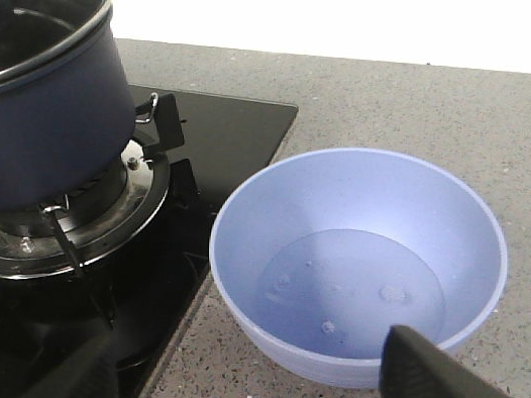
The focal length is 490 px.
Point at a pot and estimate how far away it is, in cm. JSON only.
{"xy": [30, 110], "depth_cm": 27.1}
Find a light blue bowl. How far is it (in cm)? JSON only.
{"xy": [342, 244], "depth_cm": 32.6}
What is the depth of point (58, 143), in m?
0.291
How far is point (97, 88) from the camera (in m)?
0.295
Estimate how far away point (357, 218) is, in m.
0.323
